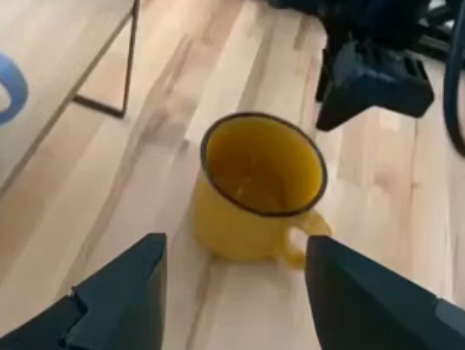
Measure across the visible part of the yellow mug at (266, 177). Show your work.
True size ≈ 13.5 cm
Opposite edges: (257, 259), (273, 117)
Apparent size = √((273 − 257)² + (259 − 117)²) = 143 px
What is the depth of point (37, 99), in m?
0.362
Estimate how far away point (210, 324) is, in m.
0.438
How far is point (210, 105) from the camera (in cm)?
64.2
